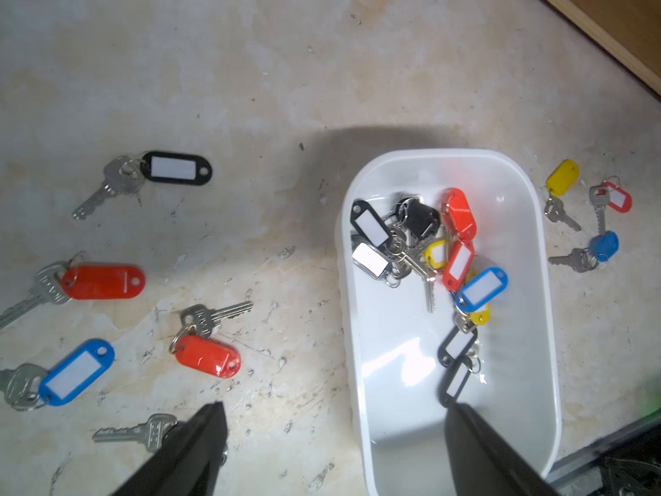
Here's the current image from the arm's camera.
To move the blue-tagged key at pixel (x=91, y=359) away from the middle of the image, do I slide it right or left?
A: left
B: right
-> A
Sweeping your eyes across from the left edge, would the blue-tagged key at pixel (x=91, y=359) be seen after or before the midpoint?
A: after
B: before
-> B
In the camera image, does the silver key at pixel (x=46, y=291) fail to be on the gripper's right?
A: no
B: yes
-> B
